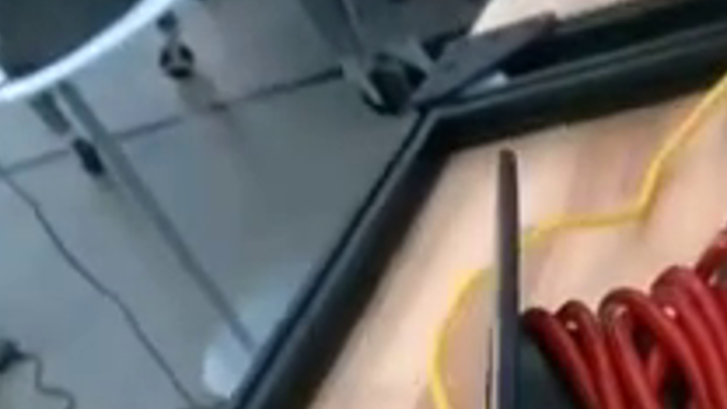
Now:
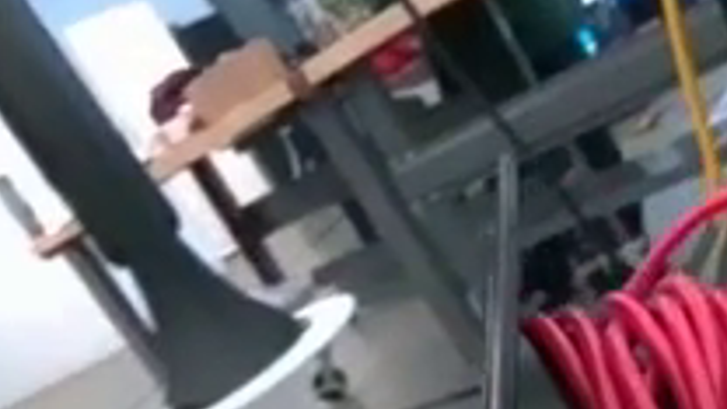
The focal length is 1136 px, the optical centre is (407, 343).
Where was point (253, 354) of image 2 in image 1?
[94, 15]
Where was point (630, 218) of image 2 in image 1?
out of view
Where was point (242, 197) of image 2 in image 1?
out of view
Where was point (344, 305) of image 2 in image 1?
out of view
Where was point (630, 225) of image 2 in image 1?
out of view
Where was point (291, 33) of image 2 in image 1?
out of view
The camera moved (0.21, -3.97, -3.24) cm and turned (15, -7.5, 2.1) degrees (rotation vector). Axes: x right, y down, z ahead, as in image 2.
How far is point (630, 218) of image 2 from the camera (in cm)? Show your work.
Match in image 1: out of view, so can't triangulate
Depth ≈ 303.0 cm
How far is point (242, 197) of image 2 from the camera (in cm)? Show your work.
Match in image 1: out of view, so can't triangulate
Depth ≈ 381.4 cm
